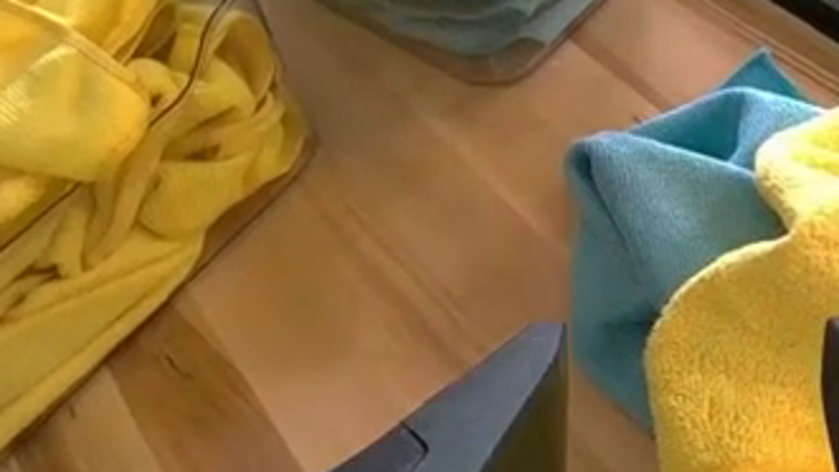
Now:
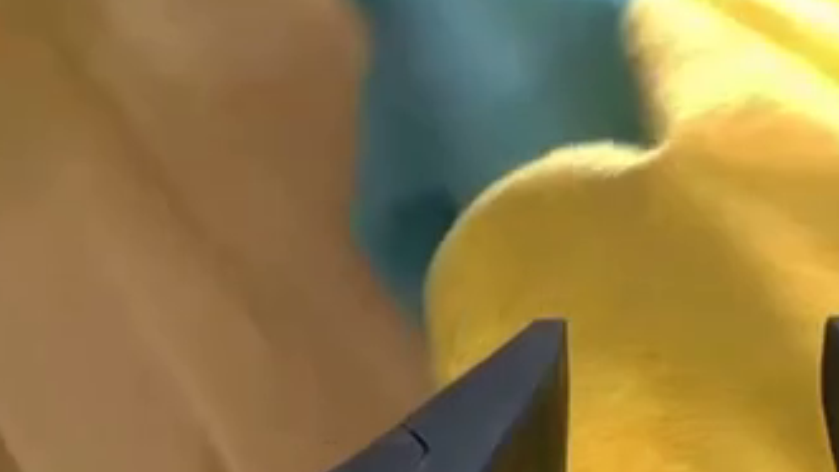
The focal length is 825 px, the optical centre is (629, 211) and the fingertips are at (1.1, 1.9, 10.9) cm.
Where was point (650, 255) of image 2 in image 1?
[792, 304]
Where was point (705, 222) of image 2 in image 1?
[823, 278]
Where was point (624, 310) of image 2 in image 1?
[778, 348]
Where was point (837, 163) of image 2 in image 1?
out of view
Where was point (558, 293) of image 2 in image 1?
[738, 338]
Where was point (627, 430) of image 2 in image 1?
[787, 428]
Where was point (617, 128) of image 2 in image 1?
[759, 237]
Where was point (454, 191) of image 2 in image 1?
[655, 301]
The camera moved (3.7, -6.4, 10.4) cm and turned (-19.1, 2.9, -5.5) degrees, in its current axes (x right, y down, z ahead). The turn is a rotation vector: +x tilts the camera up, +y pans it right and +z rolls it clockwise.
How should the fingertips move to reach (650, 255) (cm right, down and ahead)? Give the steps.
In image 1: (792, 304)
Lens distortion: small
Corrected for the turn = (792, 304) rotated by (19.1, -2.9, 5.5) degrees = (755, 40)
Disparity in y = 40 - 255 = -215 px
Pixels from centre = 40 - 211 = -171 px
Depth = (focal length * move down - pixels from centre * move ahead) / disparity = (825 * (-6.4) - (-171) * 10.4) / (-215) = (-5280 - (-1778.4)) / (-215) = -3501.6 / (-215) = 16.3 cm
Right of the camera = (x - centre x) * depth / focal length = (650 - 629) * 16.3 / 825 = 0.4 cm
Down from the camera = (y - centre y) * depth / focal length = (255 - 211) * 16.3 / 825 = 0.9 cm
Offset = (right, down, depth) - fingertips = (0.4, 0.9, 16.3) - (1.1, 1.9, 10.9) = (-0.7, -1.0, 5.4) cm
Would the fingertips close on that exact spot? no
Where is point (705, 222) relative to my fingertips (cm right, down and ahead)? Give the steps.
In image 1: (823, 278)
Lens distortion: small
Corrected for the turn = (823, 278) rotated by (19.1, -2.9, 5.5) degrees = (790, 16)
Disparity in y = 16 - 222 = -206 px
Pixels from centre = 16 - 211 = -195 px
Depth = (focal length * move down - pixels from centre * move ahead) / disparity = (825 * (-6.4) - (-195) * 10.4) / (-206) = (-5280 - (-2028)) / (-206) = -3252 / (-206) = 15.8 cm
Right of the camera = (x - centre x) * depth / focal length = (705 - 629) * 15.8 / 825 = 1.5 cm
Down from the camera = (y - centre y) * depth / focal length = (222 - 211) * 15.8 / 825 = 0.2 cm
Offset = (right, down, depth) - fingertips = (1.5, 0.2, 15.8) - (1.1, 1.9, 10.9) = (0.4, -1.7, 4.9) cm
Would the fingertips close on that exact spot? no
